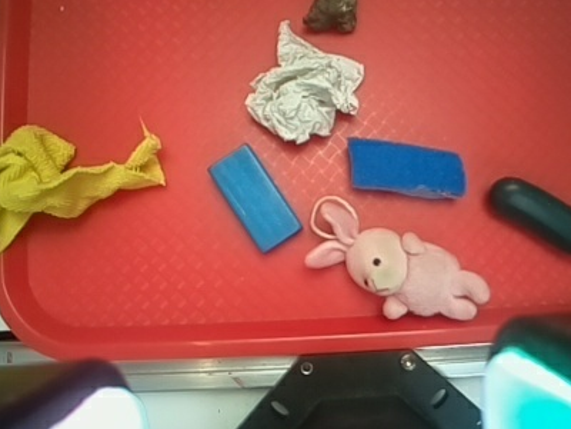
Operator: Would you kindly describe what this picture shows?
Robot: A red tray holds a pink toy rabbit, two blue blocks, a yellow cloth, a crumpled white piece, a small dark brown lump and a dark rounded object, with parts of a gripper along the bottom edge.
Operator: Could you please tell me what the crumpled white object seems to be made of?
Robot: Crumpled paper or tissue
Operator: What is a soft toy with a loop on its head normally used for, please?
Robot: It is normally used for play or hung up as a decoration.
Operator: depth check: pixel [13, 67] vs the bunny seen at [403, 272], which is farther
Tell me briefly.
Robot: Farther: pixel [13, 67]
